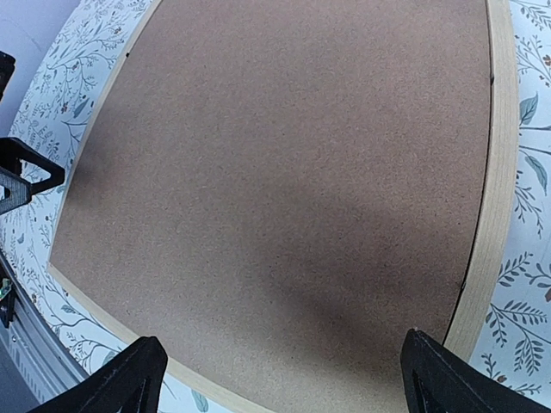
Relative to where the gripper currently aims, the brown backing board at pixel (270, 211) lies 0.2in to the left and 0.5in up.
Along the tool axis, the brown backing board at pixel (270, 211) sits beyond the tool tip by 3.4in.
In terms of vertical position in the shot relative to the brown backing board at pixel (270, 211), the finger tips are further down.
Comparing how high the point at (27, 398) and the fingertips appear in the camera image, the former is lower.
